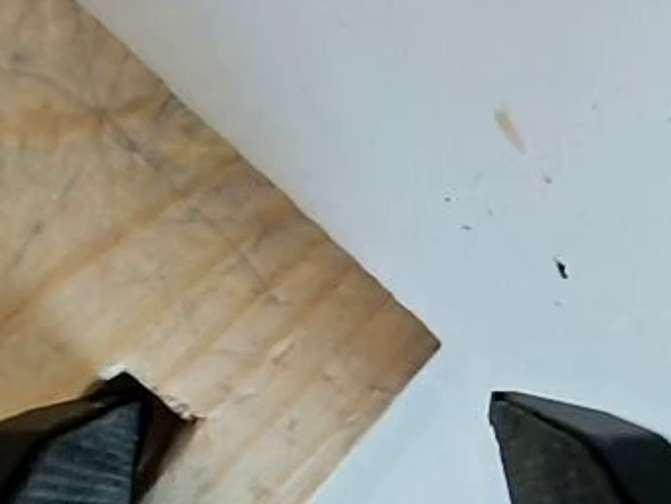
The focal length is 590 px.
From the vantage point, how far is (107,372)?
0.094 metres

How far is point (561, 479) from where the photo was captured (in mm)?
74

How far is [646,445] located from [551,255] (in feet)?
0.231

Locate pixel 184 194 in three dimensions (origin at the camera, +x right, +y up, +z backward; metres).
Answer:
(-0.025, 0.009, -0.103)

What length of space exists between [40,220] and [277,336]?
42 millimetres

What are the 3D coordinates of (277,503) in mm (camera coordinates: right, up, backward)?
(-10, -43, -97)

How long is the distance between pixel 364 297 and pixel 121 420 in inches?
1.79

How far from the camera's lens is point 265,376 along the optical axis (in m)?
0.098

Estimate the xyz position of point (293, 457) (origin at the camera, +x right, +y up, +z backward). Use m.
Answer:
(-0.007, -0.034, -0.096)

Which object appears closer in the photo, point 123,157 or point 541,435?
point 541,435

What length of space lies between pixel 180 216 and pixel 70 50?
3.1 centimetres

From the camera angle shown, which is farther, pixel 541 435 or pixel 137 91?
pixel 137 91

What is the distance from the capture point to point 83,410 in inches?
3.32

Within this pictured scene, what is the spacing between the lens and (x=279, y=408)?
0.319 ft

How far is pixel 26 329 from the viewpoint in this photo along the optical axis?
3.64 inches

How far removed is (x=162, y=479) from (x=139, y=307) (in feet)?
0.094

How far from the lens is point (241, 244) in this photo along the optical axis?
0.103m

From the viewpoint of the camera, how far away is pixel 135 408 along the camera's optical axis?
0.092 m

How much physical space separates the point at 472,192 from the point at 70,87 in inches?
3.18

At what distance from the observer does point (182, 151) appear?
10.4cm
